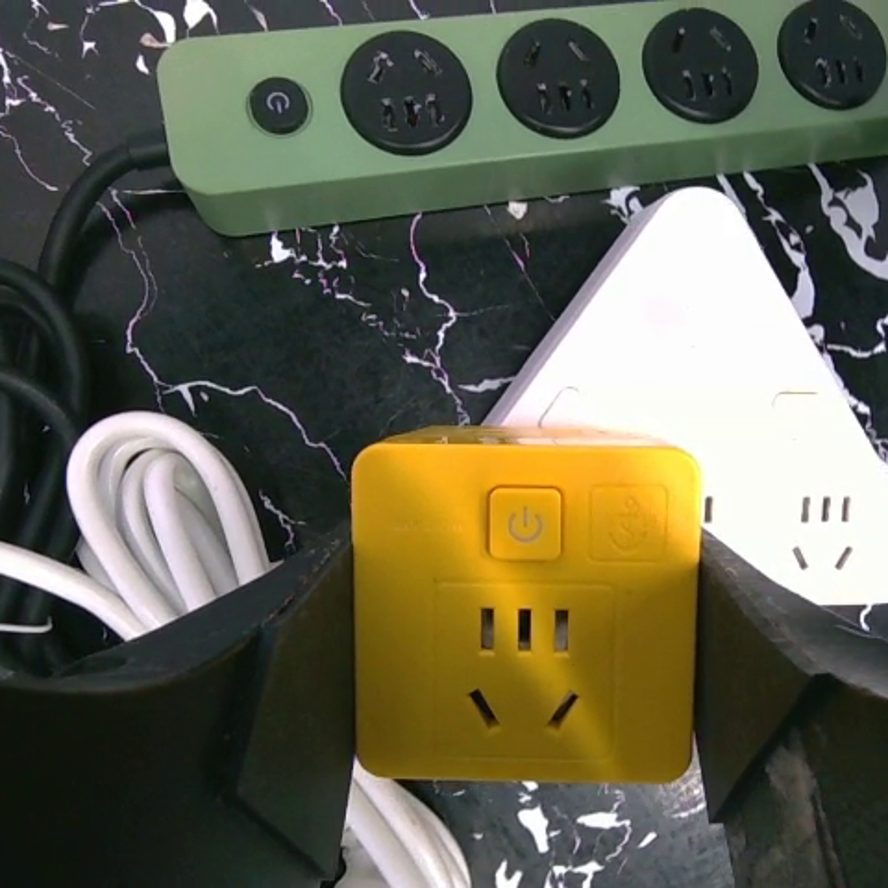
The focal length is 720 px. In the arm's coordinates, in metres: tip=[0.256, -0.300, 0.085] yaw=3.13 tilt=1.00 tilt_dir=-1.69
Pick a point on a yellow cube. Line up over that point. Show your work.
Yellow cube: pixel (524, 557)
Going straight down, the gripper lands at: (531, 544)
Error right in the image ~ -0.006 m
Error up in the image ~ -0.002 m
Image right, in the arm's axes = (cos(yaw), sin(yaw)) = (cos(3.13), sin(3.13)) = (-1.000, 0.012)
Image up, in the arm's axes = (-sin(yaw), cos(yaw)) = (-0.012, -1.000)
Move = error right * image right + error up * image up = -0.006 * (-1.000, 0.012) + (-0.002) * (-0.012, -1.000) = (0.006, 0.002) m
Target = tip + move = (0.256, -0.300) + (0.006, 0.002) = (0.262, -0.298) m
Length of the move = sqrt(0.006**2 + 0.002**2) = 0.006 m
Lined up before the move (within 0.02 m)? 0.006 < 0.02, so yes
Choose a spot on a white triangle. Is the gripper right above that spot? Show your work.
White triangle: pixel (770, 435)
Going straight down, the gripper lands at: (531, 544)
Error right in the image ~ 0.072 m
Error up in the image ~ 0.031 m
Image right, in the arm's axes = (cos(yaw), sin(yaw)) = (cos(3.13), sin(3.13)) = (-1.000, 0.012)
Image up, in the arm's axes = (-sin(yaw), cos(yaw)) = (-0.012, -1.000)
Move = error right * image right + error up * image up = 0.072 * (-1.000, 0.012) + 0.031 * (-0.012, -1.000) = (-0.072, -0.030) m
Target = tip + move = (0.256, -0.300) + (-0.072, -0.030) = (0.184, -0.330) m
Length of the move = sqrt((-0.072)**2 + (-0.030)**2) = 0.078 m
Lined up (within 0.02 m)? 0.078 >= 0.02, so no
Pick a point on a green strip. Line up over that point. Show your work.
Green strip: pixel (557, 95)
Going straight down, the gripper lands at: (531, 544)
Error right in the image ~ 0.013 m
Error up in the image ~ 0.129 m
Image right, in the arm's axes = (cos(yaw), sin(yaw)) = (cos(3.13), sin(3.13)) = (-1.000, 0.012)
Image up, in the arm's axes = (-sin(yaw), cos(yaw)) = (-0.012, -1.000)
Move = error right * image right + error up * image up = 0.013 * (-1.000, 0.012) + 0.129 * (-0.012, -1.000) = (-0.015, -0.129) m
Target = tip + move = (0.256, -0.300) + (-0.015, -0.129) = (0.241, -0.429) m
Length of the move = sqrt((-0.015)**2 + (-0.129)**2) = 0.130 m
Lined up before the move (within 0.02 m)? 0.130 >= 0.02, so no
